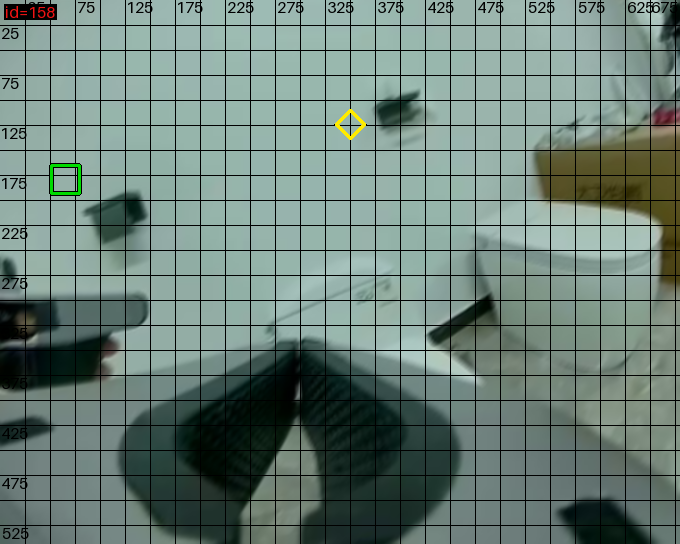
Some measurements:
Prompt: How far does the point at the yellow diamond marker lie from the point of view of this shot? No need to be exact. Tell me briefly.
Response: 38 in from the camera.

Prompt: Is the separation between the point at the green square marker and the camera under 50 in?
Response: Yes

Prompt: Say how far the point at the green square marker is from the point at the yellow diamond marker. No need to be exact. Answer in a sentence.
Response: That's roughly 45 in.

